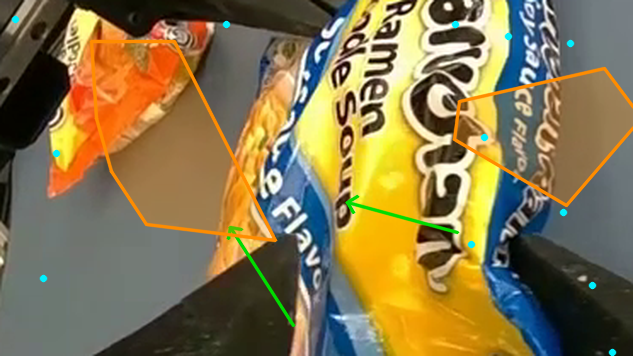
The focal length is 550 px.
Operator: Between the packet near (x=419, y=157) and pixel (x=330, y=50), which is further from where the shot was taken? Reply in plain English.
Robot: Pixel (x=330, y=50) is further.
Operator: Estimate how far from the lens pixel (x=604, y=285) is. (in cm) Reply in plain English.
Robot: Around 8 centimeters.
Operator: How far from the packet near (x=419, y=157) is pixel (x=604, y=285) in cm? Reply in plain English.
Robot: approx 4 centimeters
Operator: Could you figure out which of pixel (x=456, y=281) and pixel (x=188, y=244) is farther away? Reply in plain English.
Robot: I think pixel (x=188, y=244).
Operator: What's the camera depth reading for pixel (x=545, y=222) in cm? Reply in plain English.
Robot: Approximately 11 centimeters.
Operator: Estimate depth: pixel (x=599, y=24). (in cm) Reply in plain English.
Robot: 13 centimeters.
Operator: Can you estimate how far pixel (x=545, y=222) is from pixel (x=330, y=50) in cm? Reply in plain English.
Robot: Around 6 centimeters, point to point.
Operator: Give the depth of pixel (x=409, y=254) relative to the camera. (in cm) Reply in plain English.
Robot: The depth is 10 centimeters.
